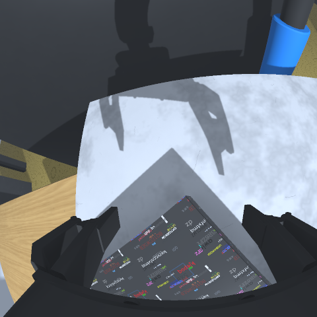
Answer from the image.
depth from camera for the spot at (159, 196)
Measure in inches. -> 6.6 in
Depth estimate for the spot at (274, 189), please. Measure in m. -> 0.130 m
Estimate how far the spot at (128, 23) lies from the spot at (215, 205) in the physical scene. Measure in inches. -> 15.4 in
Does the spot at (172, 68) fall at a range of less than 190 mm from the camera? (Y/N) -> N
